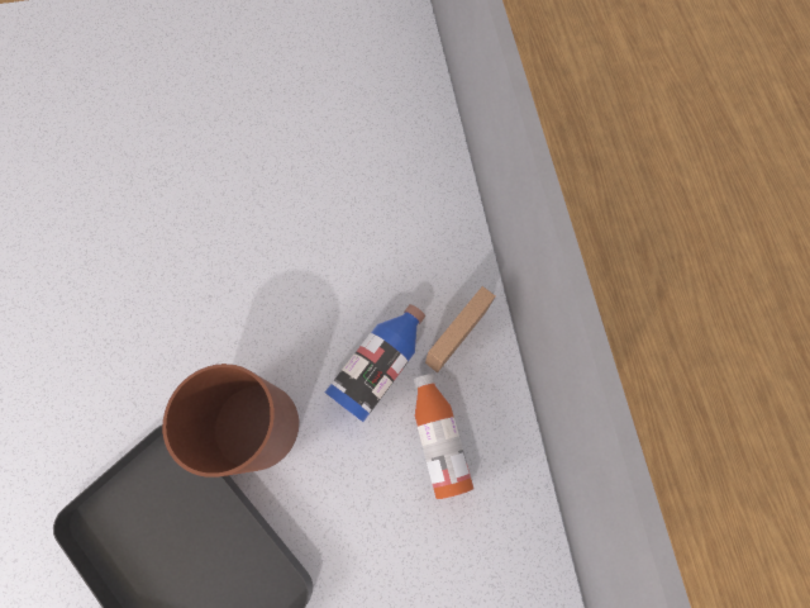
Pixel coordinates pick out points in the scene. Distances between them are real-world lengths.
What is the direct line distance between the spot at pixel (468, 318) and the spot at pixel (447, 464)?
194 mm
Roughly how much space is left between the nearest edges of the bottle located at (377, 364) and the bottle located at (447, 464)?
21 mm
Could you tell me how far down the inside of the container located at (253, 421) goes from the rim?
148 mm
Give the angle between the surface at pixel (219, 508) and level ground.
0°
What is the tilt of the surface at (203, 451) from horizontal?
89°
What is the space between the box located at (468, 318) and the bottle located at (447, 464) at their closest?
9 mm
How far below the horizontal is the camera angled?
73°
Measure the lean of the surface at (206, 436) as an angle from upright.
1°
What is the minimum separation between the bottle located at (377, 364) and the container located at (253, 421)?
48 mm
